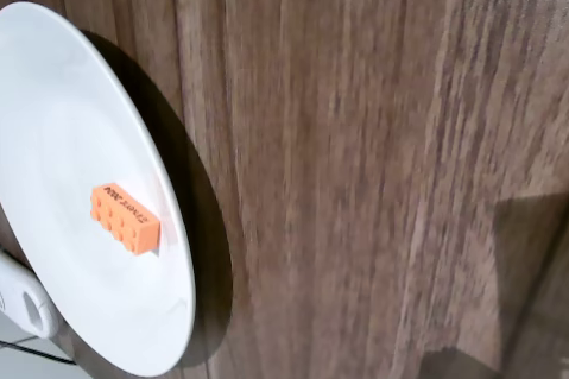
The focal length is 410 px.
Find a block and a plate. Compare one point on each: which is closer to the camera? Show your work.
Block: pixel (126, 219), depth ≈ 19.3 cm
Plate: pixel (48, 90), depth ≈ 21.3 cm
Depths: 19.3 < 21.3
Closer to the camera: block
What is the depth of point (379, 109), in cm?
11.7
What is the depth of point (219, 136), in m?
0.16
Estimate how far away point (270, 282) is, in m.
0.17
